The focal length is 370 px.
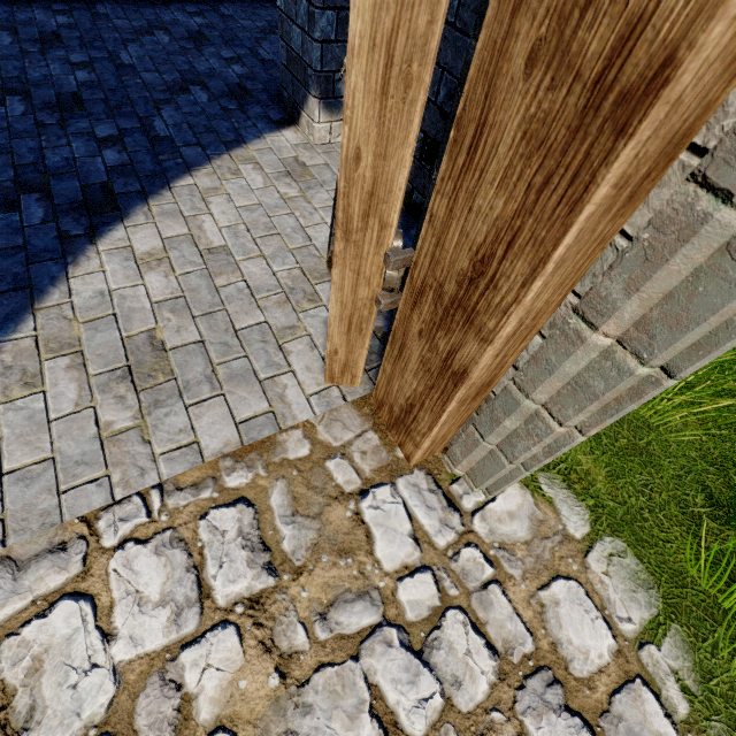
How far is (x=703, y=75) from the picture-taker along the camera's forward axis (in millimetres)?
524

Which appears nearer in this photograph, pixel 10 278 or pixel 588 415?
pixel 588 415

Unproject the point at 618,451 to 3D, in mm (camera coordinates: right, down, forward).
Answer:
(1381, 460, 2031)

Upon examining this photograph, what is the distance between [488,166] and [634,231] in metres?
0.35

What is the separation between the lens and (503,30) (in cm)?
70

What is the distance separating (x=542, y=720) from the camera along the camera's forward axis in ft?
4.53

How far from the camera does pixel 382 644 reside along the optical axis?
1441 millimetres

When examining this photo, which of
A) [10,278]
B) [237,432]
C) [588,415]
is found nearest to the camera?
[588,415]

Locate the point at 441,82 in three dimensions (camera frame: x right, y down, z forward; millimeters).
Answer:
(451, -1765, 2273)

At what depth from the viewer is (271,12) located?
5.29 meters

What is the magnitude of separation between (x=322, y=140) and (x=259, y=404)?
108 inches

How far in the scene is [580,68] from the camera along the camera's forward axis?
611 mm

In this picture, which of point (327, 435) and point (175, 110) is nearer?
point (327, 435)

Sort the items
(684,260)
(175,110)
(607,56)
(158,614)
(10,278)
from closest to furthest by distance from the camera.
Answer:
(607,56) < (684,260) < (158,614) < (10,278) < (175,110)

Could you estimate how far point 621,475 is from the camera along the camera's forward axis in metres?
1.95

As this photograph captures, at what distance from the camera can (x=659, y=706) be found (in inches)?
57.1

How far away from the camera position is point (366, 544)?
1.63 meters

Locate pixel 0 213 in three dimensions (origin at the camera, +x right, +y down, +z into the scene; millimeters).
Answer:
(-2395, -1008, 2398)

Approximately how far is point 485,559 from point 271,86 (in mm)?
4781

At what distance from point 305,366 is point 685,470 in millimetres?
2198

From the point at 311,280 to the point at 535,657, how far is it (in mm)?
2261

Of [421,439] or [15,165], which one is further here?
[15,165]

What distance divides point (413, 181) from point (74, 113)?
299 centimetres
